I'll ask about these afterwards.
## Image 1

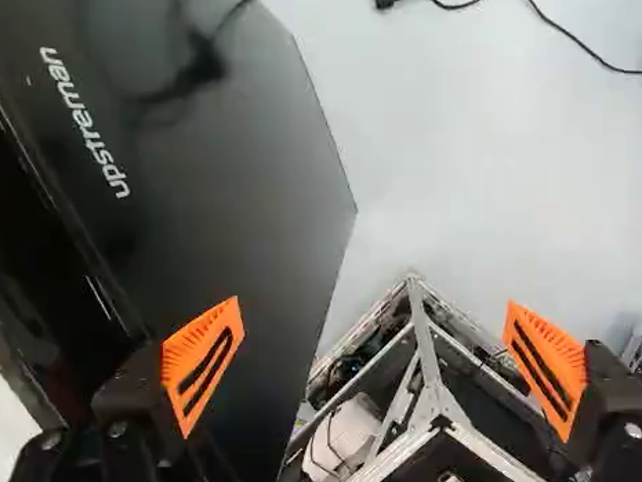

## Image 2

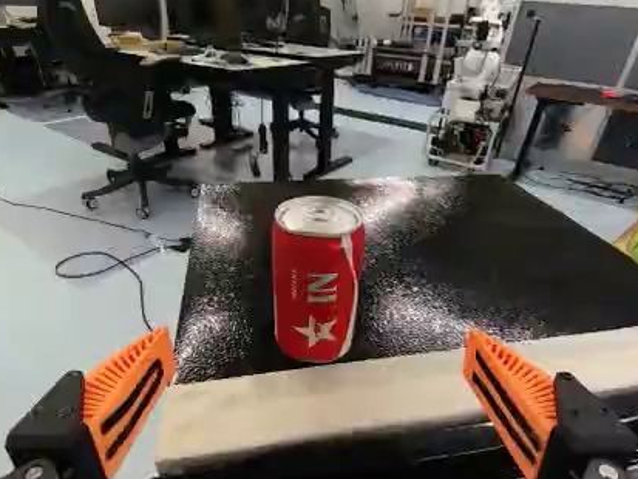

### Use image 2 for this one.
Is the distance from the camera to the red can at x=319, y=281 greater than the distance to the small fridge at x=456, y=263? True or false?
False

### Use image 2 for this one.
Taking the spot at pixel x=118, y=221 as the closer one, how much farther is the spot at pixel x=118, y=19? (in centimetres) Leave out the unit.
36.5

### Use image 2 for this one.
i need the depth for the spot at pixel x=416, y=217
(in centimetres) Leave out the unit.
46.5

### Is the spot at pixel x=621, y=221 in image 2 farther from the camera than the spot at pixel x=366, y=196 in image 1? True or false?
True

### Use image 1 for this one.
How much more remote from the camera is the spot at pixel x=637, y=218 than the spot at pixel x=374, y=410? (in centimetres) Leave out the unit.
12.9

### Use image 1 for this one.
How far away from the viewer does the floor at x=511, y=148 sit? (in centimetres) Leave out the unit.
80.0

